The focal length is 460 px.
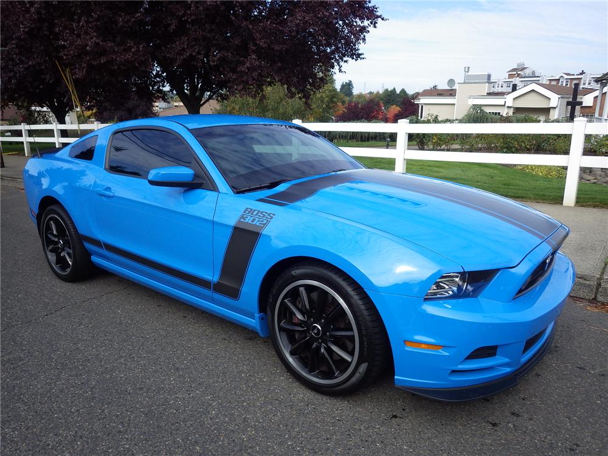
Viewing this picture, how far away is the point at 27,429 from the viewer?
2.28m

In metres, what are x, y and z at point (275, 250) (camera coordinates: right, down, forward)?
(-0.16, 0.12, 2.55)

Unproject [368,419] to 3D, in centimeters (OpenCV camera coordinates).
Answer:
(33, 98, 234)

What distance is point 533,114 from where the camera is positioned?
160 ft

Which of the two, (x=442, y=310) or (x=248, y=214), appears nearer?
(x=442, y=310)

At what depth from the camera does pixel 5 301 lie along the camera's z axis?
3.89m

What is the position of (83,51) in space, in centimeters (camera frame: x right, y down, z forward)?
(-532, -426, 1106)

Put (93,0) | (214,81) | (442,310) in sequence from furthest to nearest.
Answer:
(214,81) → (93,0) → (442,310)

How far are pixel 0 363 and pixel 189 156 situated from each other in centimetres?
178

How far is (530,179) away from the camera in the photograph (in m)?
10.4

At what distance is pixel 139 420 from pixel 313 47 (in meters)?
11.8

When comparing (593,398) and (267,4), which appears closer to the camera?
(593,398)

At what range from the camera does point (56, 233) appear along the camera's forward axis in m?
4.29

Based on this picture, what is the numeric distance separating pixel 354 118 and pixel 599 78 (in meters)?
27.2

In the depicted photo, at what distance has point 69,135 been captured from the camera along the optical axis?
24.9 metres

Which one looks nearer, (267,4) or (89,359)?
(89,359)

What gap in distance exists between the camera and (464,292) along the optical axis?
214cm

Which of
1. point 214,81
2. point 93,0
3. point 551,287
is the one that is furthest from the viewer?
point 214,81

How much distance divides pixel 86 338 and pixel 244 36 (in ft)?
31.3

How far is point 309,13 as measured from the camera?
11.4m

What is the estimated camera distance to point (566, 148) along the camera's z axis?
1407cm

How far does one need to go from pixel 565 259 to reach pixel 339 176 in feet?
5.24

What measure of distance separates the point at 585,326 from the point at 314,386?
2.17m
